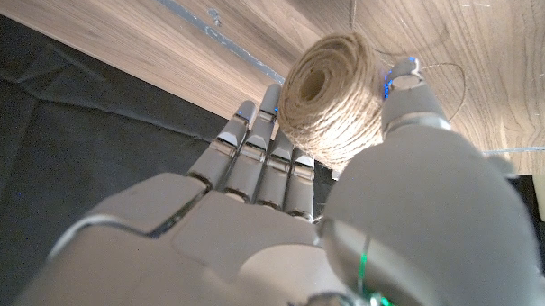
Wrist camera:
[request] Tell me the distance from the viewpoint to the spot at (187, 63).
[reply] 37.6cm
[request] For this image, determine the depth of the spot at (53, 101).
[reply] 38.9cm
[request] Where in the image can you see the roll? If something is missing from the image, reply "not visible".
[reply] (335, 96)
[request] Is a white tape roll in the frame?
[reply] nope
